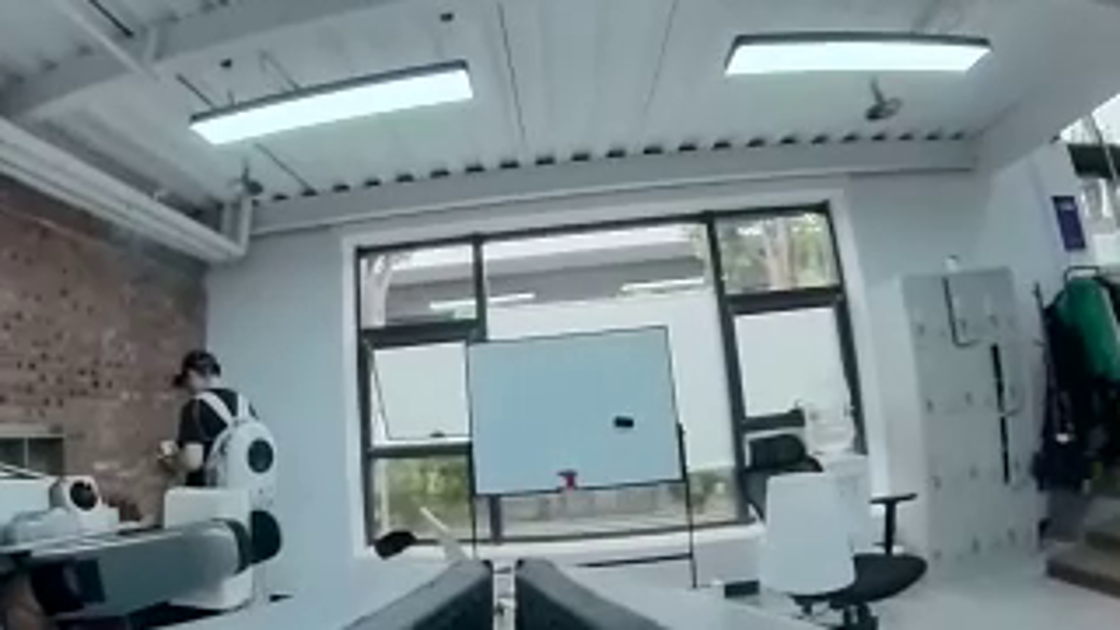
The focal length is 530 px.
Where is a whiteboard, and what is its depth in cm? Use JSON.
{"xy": [547, 404], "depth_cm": 297.7}
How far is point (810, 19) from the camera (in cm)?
200.7
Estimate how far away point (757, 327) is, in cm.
345.7
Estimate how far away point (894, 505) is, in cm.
199.5
